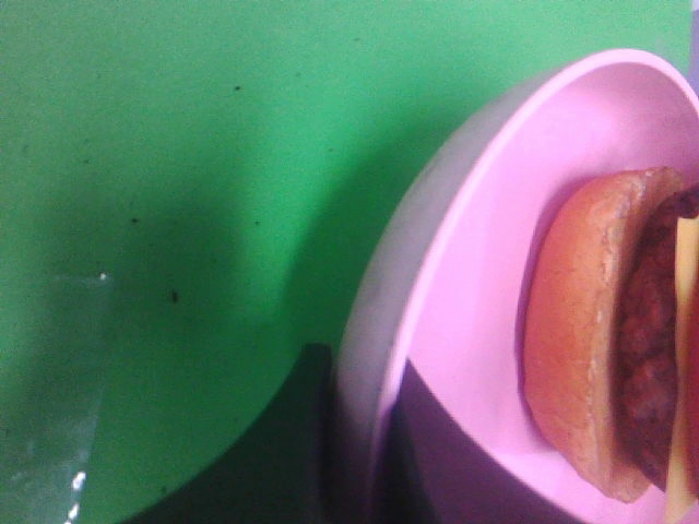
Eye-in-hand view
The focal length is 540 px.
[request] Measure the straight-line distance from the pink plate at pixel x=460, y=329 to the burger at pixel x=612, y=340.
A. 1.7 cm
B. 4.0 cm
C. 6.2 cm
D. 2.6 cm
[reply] B.
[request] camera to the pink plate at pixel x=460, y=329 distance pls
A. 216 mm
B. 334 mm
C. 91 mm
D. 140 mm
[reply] D.
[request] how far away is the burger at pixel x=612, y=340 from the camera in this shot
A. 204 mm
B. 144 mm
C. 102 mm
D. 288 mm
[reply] B.
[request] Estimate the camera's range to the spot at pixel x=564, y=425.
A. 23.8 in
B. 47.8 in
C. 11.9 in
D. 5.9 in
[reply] D.
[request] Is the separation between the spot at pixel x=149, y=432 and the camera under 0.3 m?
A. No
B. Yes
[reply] B.
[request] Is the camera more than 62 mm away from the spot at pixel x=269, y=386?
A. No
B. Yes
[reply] B.
